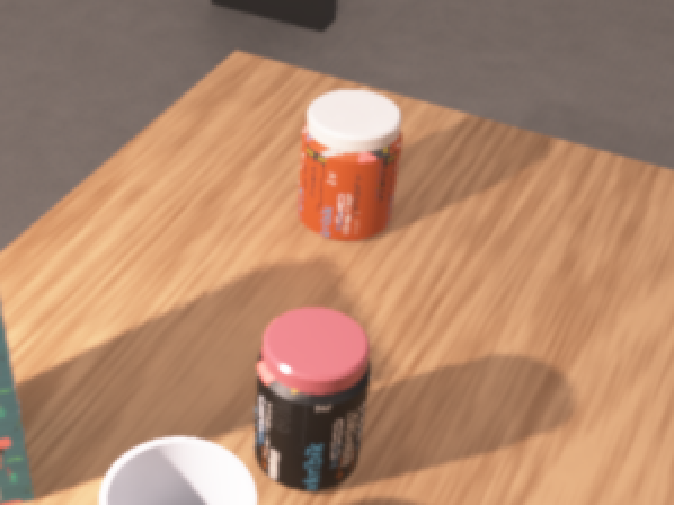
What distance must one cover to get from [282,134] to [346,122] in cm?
18.1

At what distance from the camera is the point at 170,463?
561 millimetres

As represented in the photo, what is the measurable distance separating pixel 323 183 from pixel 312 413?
0.873ft

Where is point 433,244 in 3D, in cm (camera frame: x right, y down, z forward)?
(7.8, -0.6, 87.3)

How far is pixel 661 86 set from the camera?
2392 millimetres

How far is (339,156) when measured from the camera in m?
0.81

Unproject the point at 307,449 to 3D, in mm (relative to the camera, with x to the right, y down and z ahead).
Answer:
(-18, 119, 629)

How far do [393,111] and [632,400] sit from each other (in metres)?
0.28

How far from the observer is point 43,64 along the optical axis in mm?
2311

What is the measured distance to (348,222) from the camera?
2.779 feet

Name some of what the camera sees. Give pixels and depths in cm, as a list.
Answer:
- jar (312,397): 60.6 cm

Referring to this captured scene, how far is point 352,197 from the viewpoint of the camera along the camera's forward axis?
2.729 feet

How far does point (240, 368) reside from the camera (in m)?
0.74

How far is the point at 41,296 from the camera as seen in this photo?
784 millimetres
